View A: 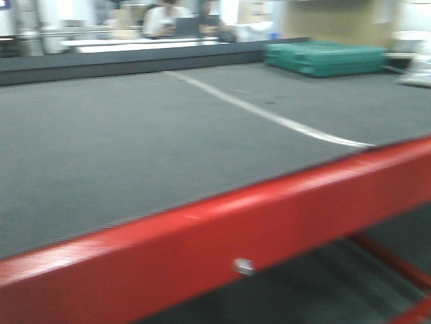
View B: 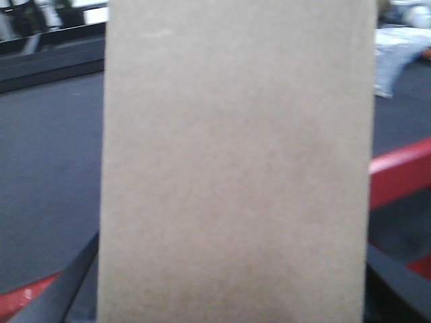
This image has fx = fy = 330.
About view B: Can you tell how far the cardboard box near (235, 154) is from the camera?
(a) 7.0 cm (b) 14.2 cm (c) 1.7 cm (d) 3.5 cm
(a) 7.0 cm
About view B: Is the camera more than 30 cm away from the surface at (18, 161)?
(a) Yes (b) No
(a) Yes
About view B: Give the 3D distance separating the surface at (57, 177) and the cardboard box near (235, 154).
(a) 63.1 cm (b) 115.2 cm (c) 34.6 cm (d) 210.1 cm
(a) 63.1 cm
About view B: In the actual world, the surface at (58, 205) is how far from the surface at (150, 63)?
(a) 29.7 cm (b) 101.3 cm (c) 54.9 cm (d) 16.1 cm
(c) 54.9 cm
